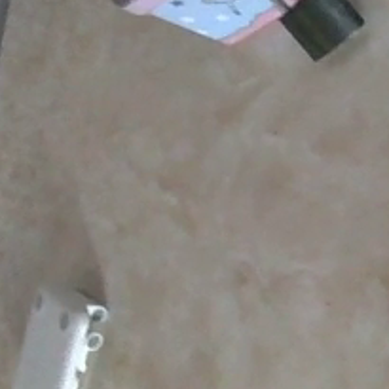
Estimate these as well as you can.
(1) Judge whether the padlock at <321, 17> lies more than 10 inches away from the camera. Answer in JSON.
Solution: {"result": true}
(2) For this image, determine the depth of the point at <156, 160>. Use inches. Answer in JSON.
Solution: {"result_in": 18.5}
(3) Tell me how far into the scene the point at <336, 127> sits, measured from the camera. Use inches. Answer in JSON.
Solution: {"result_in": 14.0}
